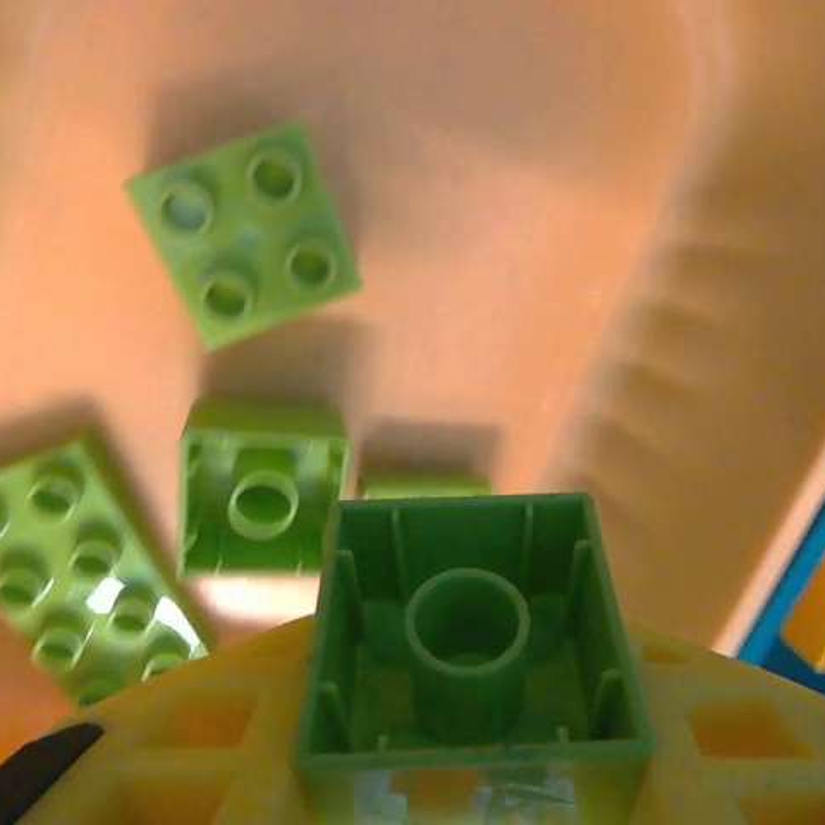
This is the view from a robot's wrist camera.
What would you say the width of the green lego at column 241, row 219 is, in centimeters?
3.1 cm
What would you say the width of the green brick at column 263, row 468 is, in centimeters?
3.1 cm
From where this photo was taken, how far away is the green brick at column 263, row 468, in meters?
0.132 m
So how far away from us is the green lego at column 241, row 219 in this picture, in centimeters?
11.8 cm
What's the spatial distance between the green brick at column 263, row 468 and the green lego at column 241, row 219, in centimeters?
4.7 cm
